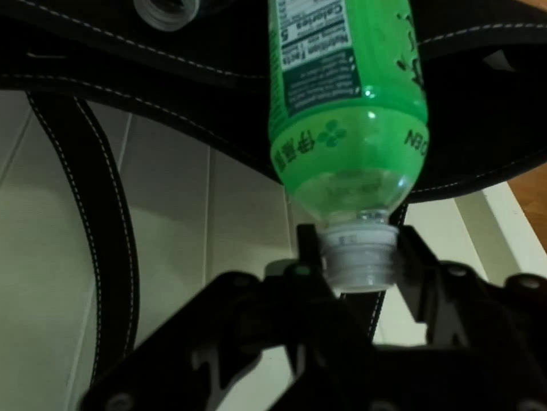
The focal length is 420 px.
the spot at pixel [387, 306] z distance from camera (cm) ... 41.0
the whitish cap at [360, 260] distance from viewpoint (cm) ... 14.3
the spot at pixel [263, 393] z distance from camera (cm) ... 31.9
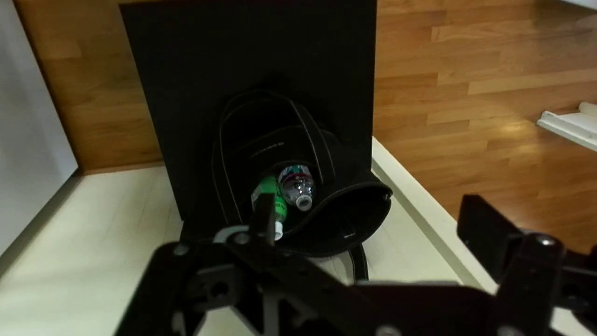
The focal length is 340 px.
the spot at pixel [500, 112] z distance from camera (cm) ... 150.6
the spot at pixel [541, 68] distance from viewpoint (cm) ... 143.9
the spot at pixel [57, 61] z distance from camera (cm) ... 111.8
